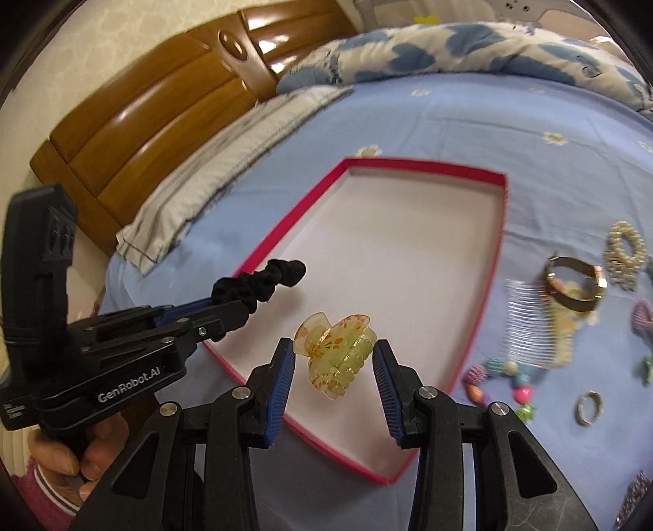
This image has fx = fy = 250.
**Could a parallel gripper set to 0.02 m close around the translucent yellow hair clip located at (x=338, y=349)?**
no

